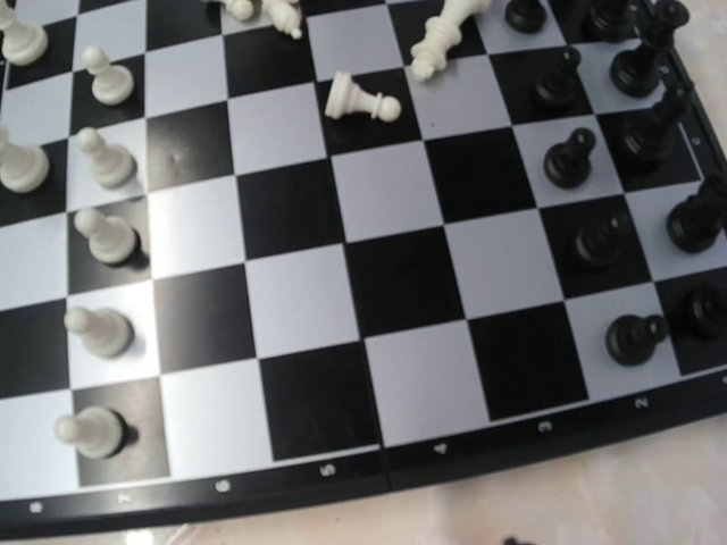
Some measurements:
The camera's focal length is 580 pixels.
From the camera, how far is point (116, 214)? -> 191 millimetres
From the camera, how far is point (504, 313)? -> 174 millimetres
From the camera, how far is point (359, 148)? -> 194 millimetres
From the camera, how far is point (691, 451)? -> 173 millimetres
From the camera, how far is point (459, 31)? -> 195 millimetres
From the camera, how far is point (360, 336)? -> 174 millimetres
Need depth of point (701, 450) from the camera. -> 173 millimetres
